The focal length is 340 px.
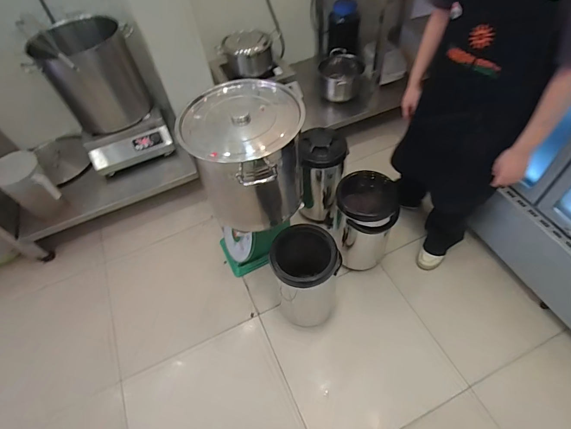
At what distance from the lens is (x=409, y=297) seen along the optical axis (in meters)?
1.482

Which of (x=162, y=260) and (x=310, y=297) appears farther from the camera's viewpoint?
(x=162, y=260)

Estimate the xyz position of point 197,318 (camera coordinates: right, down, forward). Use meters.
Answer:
(-0.387, 0.457, 1.475)

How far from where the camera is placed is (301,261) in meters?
1.211

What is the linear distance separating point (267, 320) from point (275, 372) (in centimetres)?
20.3

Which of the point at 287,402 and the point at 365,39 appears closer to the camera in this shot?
the point at 287,402

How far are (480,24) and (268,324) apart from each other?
4.074ft

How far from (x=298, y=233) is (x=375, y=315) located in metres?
0.561

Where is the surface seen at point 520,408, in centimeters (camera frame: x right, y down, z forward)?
(83.0, 68.3, 118.3)

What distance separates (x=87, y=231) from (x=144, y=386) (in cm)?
88.2

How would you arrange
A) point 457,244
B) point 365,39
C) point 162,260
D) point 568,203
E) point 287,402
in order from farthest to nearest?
point 365,39 → point 162,260 → point 457,244 → point 287,402 → point 568,203

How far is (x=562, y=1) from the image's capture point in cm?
68.4

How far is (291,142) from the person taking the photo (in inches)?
41.98

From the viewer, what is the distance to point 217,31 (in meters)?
1.689

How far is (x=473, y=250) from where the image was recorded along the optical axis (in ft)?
4.849

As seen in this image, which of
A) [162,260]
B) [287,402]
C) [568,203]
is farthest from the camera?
[162,260]

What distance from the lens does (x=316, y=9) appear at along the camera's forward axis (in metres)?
2.028

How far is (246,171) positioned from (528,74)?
76.1cm

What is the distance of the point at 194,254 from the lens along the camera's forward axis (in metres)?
1.615

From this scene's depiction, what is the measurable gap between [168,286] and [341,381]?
0.868 m

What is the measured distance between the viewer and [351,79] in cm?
187.5

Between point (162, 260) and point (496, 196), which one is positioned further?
point (162, 260)

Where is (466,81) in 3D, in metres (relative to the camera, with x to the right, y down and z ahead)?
(0.491, -0.359, 0.909)
